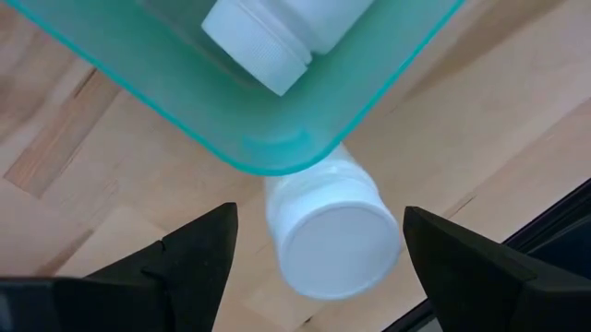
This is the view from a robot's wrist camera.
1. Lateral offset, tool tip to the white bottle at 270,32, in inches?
left: 0.7
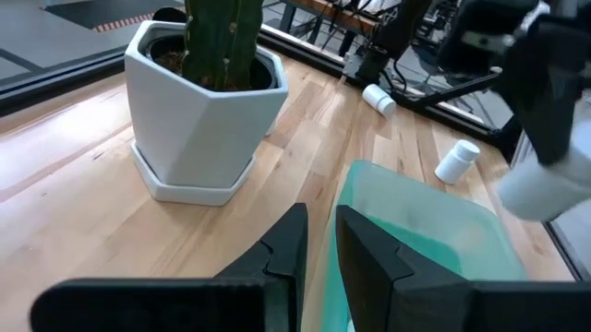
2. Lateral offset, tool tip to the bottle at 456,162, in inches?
right: 9.6
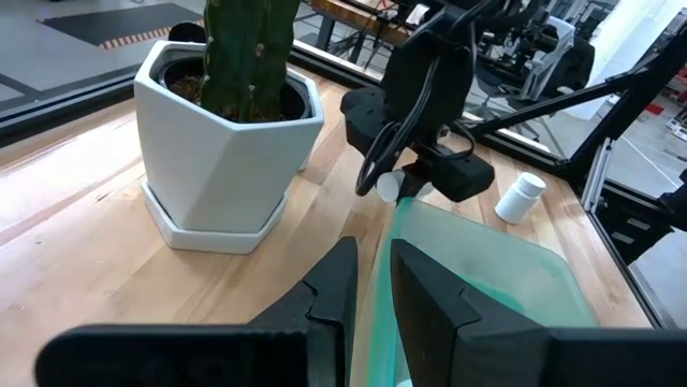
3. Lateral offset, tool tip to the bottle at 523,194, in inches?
right: 9.2
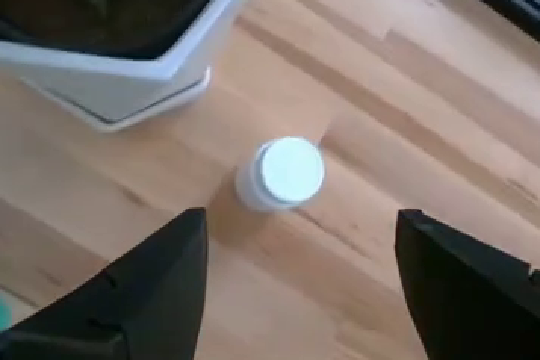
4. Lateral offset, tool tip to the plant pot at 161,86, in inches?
left: 2.1
